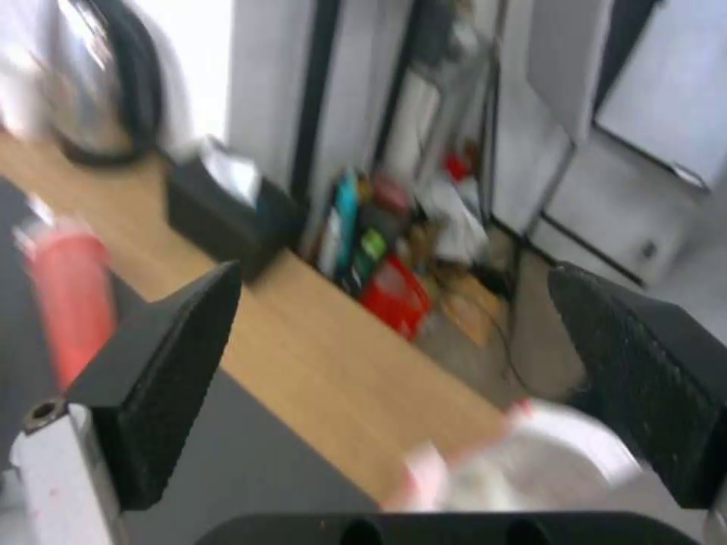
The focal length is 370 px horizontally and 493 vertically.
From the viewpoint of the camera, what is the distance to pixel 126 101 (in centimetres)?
66.2

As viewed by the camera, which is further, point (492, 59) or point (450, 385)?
point (492, 59)

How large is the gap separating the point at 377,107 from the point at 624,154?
1.81 meters

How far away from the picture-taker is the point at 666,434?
80 millimetres

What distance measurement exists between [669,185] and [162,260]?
263.7cm

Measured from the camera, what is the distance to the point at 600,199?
2.32 meters

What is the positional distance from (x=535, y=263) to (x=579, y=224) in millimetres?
355

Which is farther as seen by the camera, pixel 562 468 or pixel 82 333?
pixel 82 333

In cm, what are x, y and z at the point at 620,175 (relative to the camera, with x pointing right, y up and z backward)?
(155.4, 44.0, -222.6)

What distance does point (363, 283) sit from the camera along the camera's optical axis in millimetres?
1058

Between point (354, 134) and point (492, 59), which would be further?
point (492, 59)

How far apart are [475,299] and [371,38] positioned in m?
1.29

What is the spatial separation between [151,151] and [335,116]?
443 mm

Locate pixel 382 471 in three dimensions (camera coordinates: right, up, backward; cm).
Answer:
(2.3, -21.9, -53.1)

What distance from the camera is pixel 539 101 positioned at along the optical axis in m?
2.30

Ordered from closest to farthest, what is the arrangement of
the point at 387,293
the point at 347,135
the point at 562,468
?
the point at 562,468
the point at 347,135
the point at 387,293

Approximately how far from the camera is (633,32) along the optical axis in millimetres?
1200

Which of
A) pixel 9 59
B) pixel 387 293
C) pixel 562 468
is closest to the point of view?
pixel 562 468

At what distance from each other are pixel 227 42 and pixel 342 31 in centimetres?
31.4

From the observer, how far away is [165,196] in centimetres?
63.4

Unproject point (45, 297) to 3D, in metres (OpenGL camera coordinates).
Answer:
(-0.404, -0.025, -0.455)

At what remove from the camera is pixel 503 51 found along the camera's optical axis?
2.29 metres

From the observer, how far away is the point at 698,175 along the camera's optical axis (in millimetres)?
1948
